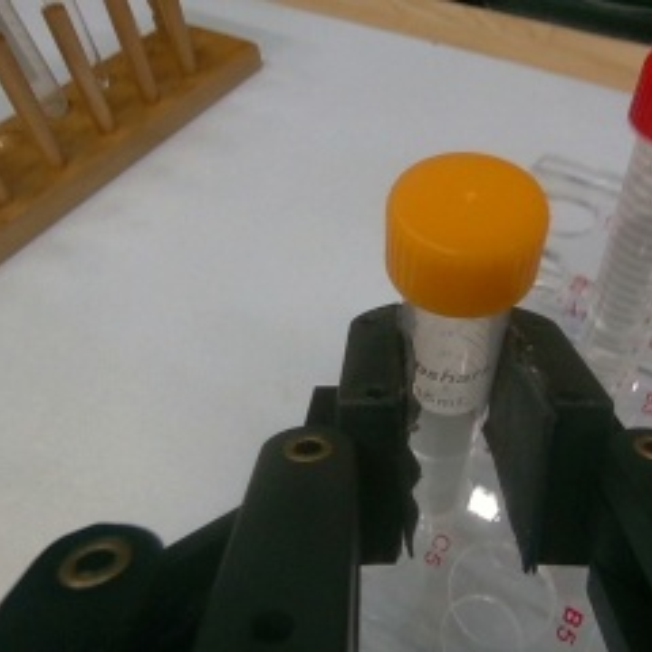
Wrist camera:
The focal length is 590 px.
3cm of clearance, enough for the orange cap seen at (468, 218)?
yes
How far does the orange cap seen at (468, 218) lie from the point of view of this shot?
5.9cm
